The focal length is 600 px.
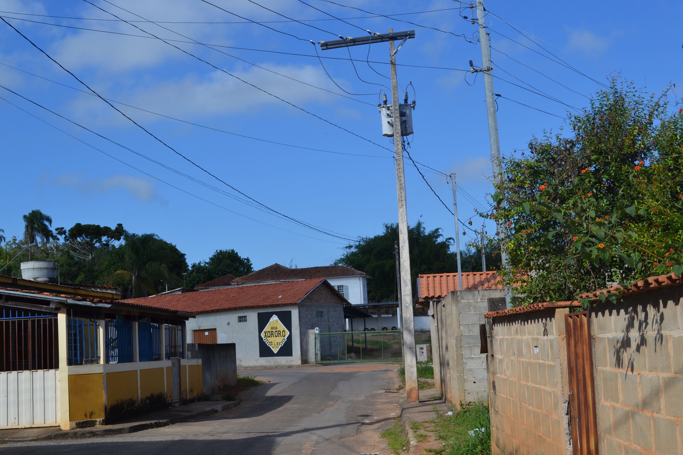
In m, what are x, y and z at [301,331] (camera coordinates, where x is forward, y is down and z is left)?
(36.91, 6.40, 2.47)

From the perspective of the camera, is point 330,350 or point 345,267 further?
point 345,267

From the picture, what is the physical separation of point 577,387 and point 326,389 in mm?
17040

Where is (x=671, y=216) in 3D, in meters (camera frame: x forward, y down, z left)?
(6.16, -0.12, -3.38)

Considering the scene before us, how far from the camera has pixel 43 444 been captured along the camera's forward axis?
11.3 meters

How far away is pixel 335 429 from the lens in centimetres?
1256

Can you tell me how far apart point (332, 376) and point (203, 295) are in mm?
19595

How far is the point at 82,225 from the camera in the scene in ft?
224

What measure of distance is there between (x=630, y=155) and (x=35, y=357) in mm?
12492

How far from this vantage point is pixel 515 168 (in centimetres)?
1005

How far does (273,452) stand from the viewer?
990cm

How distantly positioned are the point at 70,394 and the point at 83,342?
120 cm

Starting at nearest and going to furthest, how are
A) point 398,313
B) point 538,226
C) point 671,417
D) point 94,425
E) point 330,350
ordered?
1. point 671,417
2. point 538,226
3. point 94,425
4. point 330,350
5. point 398,313

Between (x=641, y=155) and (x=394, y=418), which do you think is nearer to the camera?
(x=641, y=155)

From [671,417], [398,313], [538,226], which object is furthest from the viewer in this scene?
[398,313]

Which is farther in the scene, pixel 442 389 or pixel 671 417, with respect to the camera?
pixel 442 389

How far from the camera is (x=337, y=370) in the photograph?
30.0 m

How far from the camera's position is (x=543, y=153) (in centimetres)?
1010

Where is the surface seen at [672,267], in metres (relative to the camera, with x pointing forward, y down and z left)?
(3.85, 0.25, -2.12)

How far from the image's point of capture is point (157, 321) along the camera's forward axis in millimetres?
17359

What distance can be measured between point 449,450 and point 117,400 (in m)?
8.51

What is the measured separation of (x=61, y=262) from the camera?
6078 centimetres

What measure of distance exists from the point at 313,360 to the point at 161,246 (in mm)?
16350
